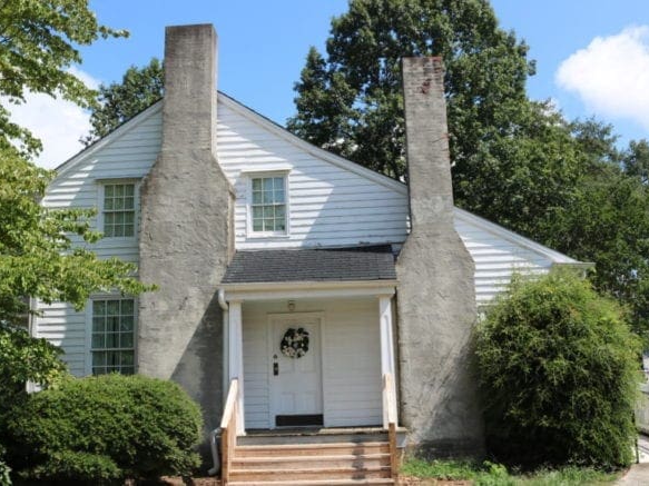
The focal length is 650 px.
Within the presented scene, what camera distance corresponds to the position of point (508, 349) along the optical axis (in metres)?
11.4

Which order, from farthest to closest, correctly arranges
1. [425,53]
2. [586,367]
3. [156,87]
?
[156,87] > [425,53] > [586,367]

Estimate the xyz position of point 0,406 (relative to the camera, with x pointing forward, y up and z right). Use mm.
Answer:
(9561, -2431, -4814)

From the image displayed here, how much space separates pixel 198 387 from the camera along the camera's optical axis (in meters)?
12.2

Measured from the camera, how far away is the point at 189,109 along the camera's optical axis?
13618mm

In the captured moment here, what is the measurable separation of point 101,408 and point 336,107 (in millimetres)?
19135

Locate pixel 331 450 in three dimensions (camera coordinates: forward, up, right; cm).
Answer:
(1081, -349, 11)

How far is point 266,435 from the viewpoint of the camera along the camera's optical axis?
11.3m

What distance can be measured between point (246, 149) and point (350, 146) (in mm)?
12808

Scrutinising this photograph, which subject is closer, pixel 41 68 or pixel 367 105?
pixel 41 68

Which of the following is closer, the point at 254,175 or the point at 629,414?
the point at 629,414

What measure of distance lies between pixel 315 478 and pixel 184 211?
5.88 metres

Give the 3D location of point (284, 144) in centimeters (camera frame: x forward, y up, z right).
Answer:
(1435, 220, -89)

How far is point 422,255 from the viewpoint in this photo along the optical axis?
12.6 m

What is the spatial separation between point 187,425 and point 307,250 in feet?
15.9

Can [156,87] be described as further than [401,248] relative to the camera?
Yes

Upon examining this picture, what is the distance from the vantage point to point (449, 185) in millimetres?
12826

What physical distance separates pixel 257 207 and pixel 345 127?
1301cm

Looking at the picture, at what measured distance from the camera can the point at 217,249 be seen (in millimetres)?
12880

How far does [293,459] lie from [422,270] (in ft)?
14.1

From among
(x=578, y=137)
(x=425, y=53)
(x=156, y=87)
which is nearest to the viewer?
(x=425, y=53)

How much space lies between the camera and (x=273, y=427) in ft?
42.0

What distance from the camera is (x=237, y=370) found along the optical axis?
11820 millimetres
